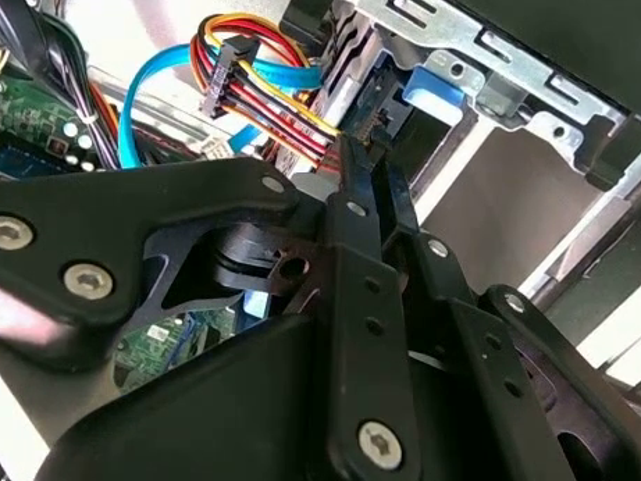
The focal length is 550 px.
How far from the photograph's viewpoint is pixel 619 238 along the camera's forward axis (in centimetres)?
15.7

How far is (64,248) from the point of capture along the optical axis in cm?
7.3

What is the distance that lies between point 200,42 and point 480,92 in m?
0.084

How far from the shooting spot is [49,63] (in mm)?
223

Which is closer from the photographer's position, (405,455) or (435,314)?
(405,455)

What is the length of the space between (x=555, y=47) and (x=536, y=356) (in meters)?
0.074

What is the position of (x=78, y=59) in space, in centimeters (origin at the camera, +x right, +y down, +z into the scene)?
(-10.4, -7.8, 23.2)

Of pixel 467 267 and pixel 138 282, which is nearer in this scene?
pixel 138 282

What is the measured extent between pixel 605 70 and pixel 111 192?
11.7 centimetres

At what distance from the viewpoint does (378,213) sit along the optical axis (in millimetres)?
136

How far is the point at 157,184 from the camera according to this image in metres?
0.093

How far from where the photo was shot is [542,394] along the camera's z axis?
10.5 cm

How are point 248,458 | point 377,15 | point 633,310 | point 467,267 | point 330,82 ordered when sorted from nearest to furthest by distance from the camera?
1. point 248,458
2. point 377,15
3. point 330,82
4. point 467,267
5. point 633,310

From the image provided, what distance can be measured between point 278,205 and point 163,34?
231 millimetres

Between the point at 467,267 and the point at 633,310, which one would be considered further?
the point at 633,310

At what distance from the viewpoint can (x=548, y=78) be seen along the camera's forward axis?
0.137 metres

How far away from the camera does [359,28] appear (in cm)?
19.8

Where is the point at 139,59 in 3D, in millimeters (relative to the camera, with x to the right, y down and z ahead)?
(-101, -102, 303)

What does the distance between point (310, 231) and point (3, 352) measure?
60mm

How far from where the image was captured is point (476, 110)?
15.4 cm

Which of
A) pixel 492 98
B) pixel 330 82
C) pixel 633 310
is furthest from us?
pixel 633 310

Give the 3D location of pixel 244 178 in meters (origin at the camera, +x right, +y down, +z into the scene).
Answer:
(-0.015, -0.012, 0.107)
